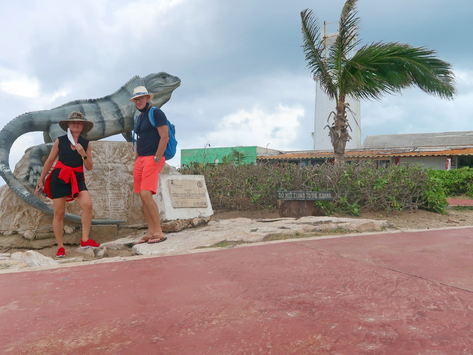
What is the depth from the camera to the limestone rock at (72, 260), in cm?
351.4
